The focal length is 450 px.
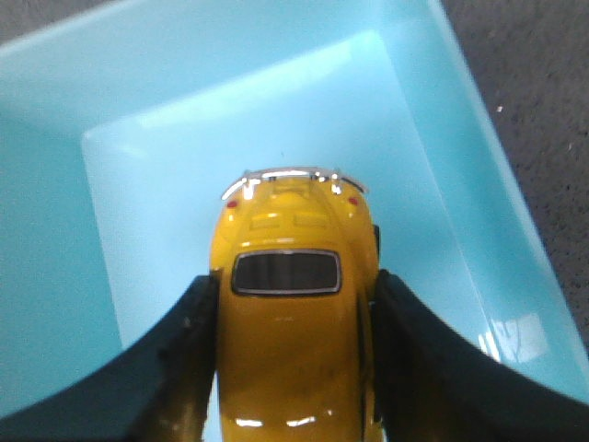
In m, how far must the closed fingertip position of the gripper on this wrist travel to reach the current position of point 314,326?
0.014

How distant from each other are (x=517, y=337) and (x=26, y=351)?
24.6 centimetres

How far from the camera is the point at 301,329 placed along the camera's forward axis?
0.104 m

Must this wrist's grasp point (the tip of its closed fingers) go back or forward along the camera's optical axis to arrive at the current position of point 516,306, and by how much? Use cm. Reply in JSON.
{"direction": "forward", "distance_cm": 11.1}

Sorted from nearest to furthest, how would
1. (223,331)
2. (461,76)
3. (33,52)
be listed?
1. (223,331)
2. (461,76)
3. (33,52)

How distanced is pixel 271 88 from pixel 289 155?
0.046 meters

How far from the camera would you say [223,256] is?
11.7 centimetres

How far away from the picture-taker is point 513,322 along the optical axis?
23.7 centimetres

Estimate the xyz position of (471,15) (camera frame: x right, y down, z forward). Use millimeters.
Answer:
(108, -115, 281)

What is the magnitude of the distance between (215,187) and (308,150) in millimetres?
64

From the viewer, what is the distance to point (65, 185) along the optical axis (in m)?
0.285

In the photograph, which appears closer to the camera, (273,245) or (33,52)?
(273,245)

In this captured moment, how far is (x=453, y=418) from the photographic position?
6.1 cm

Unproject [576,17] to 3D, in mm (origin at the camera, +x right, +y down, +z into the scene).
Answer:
(166, -109, 270)

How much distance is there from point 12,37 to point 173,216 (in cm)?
18.9

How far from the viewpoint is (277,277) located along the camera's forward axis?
0.107m

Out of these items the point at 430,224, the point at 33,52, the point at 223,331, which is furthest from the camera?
the point at 430,224

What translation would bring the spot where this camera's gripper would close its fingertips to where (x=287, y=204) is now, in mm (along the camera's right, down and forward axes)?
(-2, -32, 2)

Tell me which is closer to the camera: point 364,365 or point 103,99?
point 364,365

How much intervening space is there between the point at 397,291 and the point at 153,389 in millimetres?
59

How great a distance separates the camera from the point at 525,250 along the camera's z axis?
19.9 centimetres

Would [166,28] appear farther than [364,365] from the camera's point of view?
Yes

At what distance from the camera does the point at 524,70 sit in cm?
27.1

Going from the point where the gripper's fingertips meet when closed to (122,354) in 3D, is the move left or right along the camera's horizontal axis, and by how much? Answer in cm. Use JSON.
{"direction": "left", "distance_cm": 2.8}

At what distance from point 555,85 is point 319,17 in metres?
0.142

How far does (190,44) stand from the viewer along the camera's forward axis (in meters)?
0.249

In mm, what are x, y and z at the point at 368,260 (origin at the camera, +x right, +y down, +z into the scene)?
(19, 15, 118)
